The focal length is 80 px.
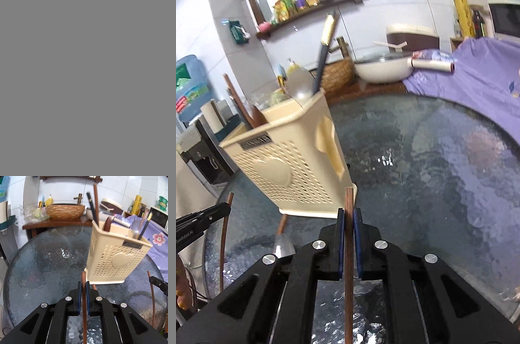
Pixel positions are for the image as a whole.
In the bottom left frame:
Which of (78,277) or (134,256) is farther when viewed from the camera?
(78,277)

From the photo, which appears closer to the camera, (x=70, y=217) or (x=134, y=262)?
(x=134, y=262)

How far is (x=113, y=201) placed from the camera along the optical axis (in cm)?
71.4

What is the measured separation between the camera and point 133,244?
0.127 meters

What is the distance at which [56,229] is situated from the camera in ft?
1.545

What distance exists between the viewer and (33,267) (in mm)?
228

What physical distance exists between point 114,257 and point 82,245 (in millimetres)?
235

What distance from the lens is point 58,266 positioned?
251mm

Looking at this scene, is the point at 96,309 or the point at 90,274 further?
the point at 90,274

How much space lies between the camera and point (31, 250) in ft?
0.947

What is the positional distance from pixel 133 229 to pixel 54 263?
0.873 ft

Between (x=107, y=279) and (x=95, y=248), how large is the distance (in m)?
0.115

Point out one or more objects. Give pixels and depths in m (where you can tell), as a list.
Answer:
- woven basin (64, 211): 0.549 m
- brown wooden chopstick (84, 300)
- cream perforated utensil basket (115, 260): 0.155 m
- round textured glass table (42, 266)
- metal spoon (136, 226): 0.162 m

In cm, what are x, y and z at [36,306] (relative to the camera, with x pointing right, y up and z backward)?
(-11.9, -11.3, -14.5)

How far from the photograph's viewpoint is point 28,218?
507 mm

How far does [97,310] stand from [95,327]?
5.01 inches

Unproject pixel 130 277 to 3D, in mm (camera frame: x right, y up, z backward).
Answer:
(178, -66, -260)

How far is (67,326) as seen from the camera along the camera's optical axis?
0.127m
